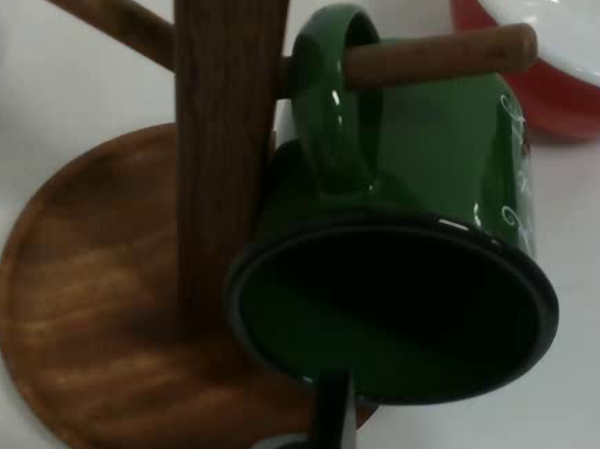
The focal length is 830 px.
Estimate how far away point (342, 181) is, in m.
0.210
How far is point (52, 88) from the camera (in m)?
0.353
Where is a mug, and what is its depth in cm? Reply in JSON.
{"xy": [389, 269], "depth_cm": 30.5}
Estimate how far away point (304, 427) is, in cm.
30.6
